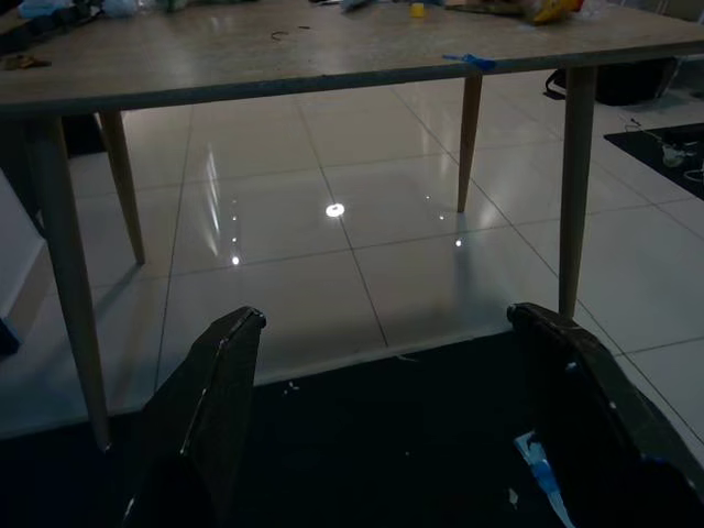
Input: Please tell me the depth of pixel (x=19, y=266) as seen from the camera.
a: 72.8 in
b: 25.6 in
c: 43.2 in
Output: c
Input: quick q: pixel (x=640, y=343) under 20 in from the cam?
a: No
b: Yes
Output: a
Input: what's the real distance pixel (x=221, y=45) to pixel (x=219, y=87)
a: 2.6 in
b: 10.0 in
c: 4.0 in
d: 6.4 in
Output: d
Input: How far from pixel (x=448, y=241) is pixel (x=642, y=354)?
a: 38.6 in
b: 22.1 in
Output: b
